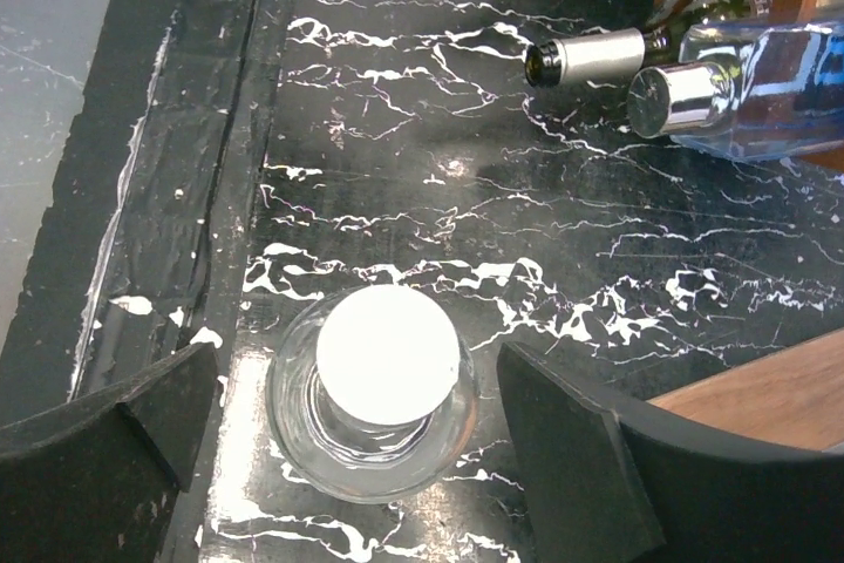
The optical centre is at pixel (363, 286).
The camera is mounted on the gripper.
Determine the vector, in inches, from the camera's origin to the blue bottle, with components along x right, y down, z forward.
(7.2, -3.4, 9.2)
